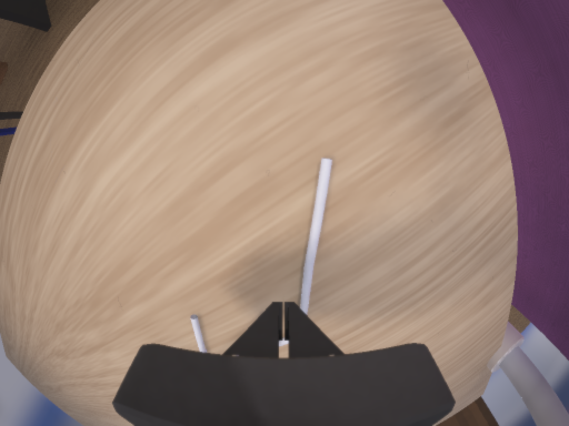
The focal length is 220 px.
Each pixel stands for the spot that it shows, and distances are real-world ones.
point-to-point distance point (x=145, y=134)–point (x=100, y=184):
5 centimeters
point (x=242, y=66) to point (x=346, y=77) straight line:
5 centimeters
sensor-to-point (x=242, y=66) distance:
9 centimeters
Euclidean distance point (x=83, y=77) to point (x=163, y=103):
7 centimeters
